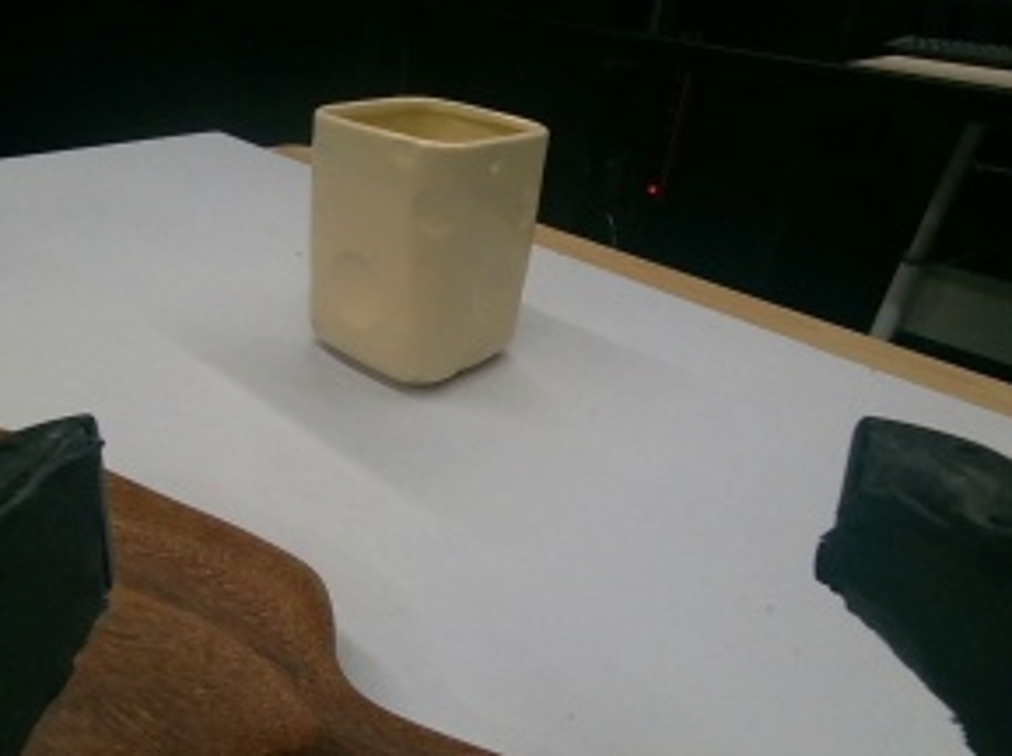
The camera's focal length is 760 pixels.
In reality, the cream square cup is 9.5 centimetres wide.
